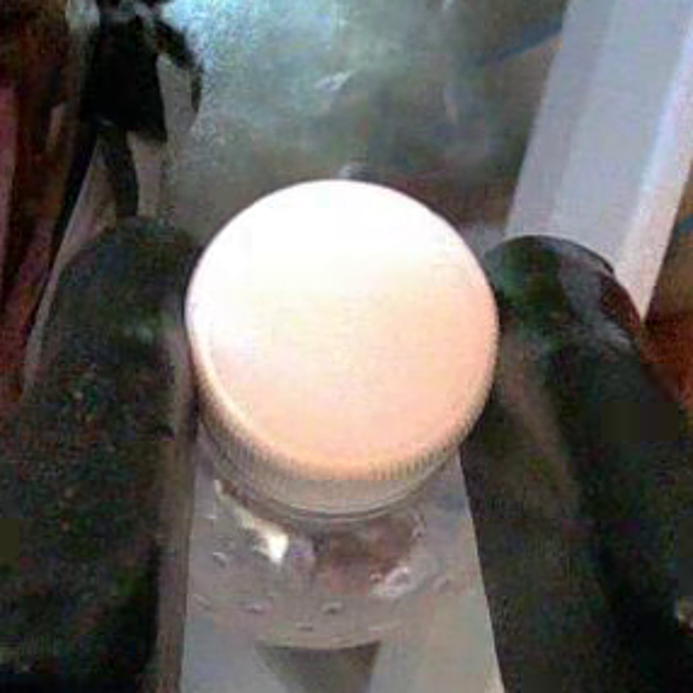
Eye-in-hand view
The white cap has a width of 0.026 m.
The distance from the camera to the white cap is 0.085 m.
